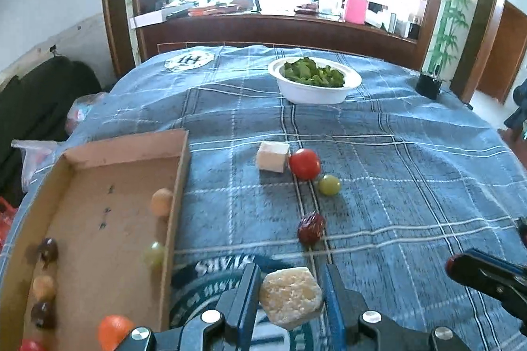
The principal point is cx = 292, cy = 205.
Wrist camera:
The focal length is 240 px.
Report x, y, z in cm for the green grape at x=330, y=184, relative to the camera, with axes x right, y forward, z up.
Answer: (3.8, 23.8, 2.3)
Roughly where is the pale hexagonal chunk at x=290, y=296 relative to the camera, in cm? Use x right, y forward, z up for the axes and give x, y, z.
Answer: (0.0, 10.9, -4.1)
